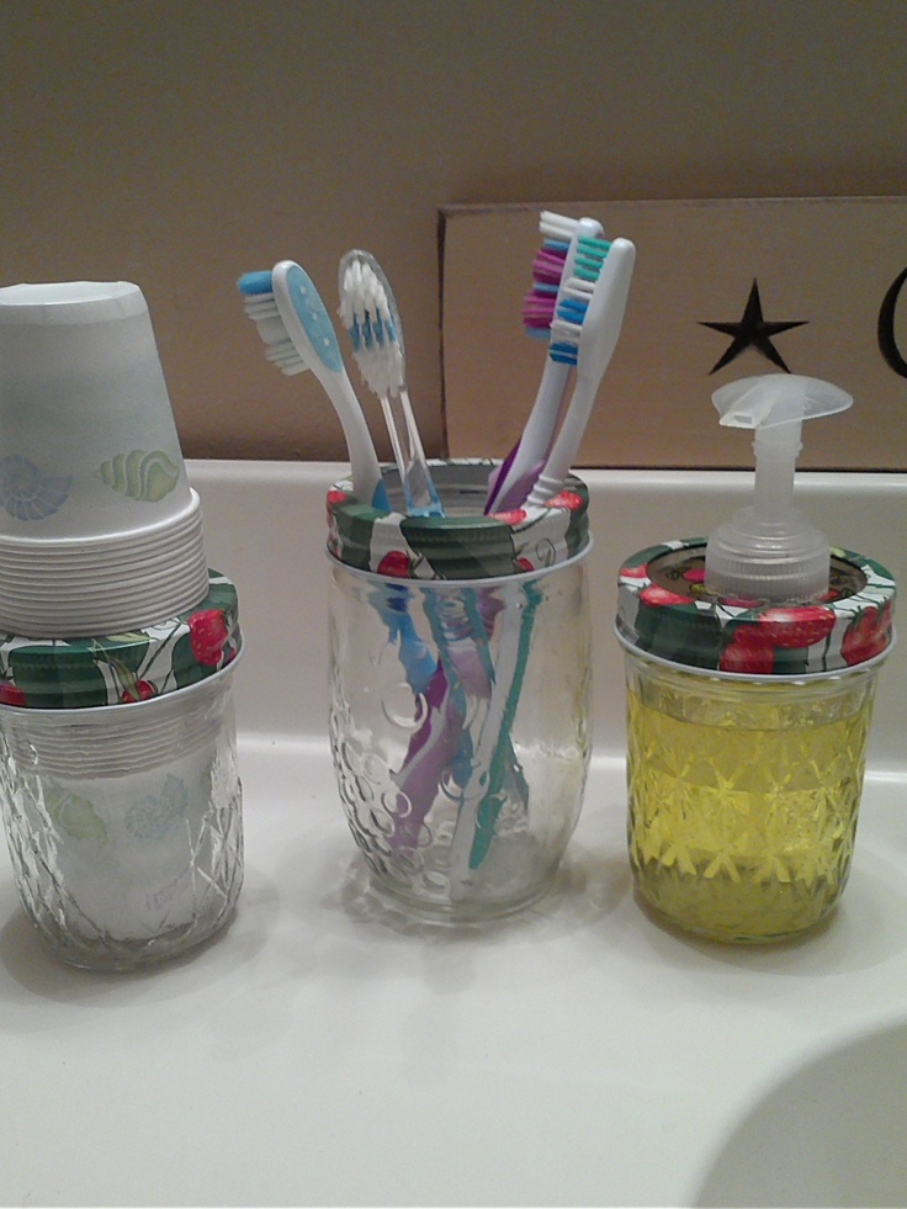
the clear glass jar @ column 461, row 693 end-to-end length (inches) = 4.9
the clear glass jar @ column 461, row 693 width across (inches) = 2.7
distance from camera to the clear glass jar @ column 461, row 693 (inches) = 17.1
the yellow liquid soap - width (inches) = 2.4
the soap dispenser pump @ column 753, row 695 depth (from camera) (inches) = 16.7
the blue and white toothbrush @ column 557, row 372 width, estimated (inches) = 0.6
the soap dispenser pump @ column 753, row 695 measured width (inches) = 2.5
